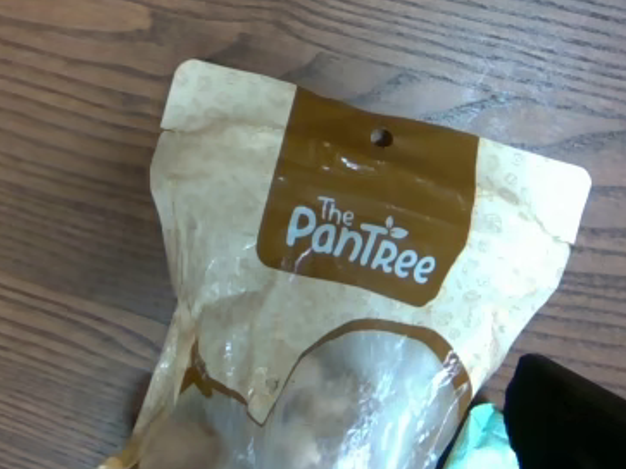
After a 90-degree clockwise rotation of the image, is the teal packet seen at <480, 468> positioned above or below the brown paper snack pouch seen at <373, 230>? -> Below
If the teal packet seen at <480, 468> is struck on the side facing away from the brown paper snack pouch seen at <373, 230>, which way does it get knocked from the camera's view, left or right? -> Left
Working up from the photo's lower edge, would the brown paper snack pouch seen at <373, 230> be met later than the teal packet seen at <480, 468>? -> Yes
